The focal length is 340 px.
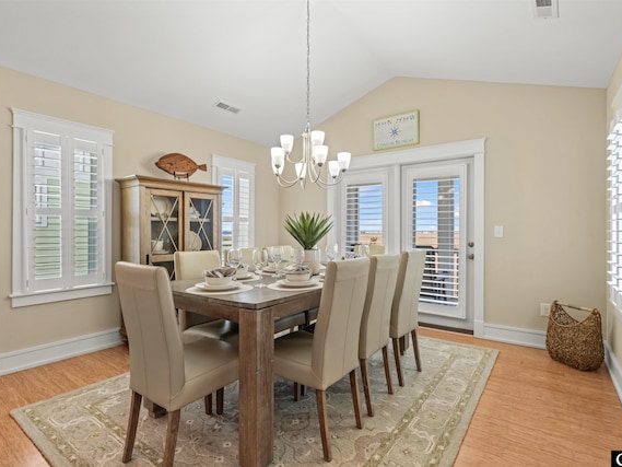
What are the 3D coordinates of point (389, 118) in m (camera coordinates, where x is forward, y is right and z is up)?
(4.26, 0.99, 1.44)

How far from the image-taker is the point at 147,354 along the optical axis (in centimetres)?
160

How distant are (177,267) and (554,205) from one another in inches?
136

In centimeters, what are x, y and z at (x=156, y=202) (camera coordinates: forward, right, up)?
(339, -152, 30)

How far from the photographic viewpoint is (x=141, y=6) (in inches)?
98.5

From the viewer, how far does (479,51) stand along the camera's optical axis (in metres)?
3.02

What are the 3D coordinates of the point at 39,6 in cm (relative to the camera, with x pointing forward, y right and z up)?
(234, -184, 154)

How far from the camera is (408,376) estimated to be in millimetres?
2678

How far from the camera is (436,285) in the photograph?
13.3 feet

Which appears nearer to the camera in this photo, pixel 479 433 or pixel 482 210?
pixel 479 433

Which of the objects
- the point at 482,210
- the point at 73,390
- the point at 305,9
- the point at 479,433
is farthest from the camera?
the point at 482,210

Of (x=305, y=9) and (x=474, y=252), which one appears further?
(x=474, y=252)

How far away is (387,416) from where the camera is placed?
2102 mm

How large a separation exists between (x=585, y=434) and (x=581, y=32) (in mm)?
2595

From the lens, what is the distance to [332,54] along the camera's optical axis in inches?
138

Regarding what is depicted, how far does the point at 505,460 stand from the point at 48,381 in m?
3.12

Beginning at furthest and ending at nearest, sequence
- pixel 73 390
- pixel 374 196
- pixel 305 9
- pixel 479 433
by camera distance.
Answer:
pixel 374 196 → pixel 305 9 → pixel 73 390 → pixel 479 433

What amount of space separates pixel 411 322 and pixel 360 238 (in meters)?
1.95

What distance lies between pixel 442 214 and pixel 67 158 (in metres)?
3.84

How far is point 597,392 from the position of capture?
2.40m

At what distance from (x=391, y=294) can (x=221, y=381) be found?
123 centimetres

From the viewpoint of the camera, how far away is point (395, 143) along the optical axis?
422cm

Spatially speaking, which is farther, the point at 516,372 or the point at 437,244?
the point at 437,244
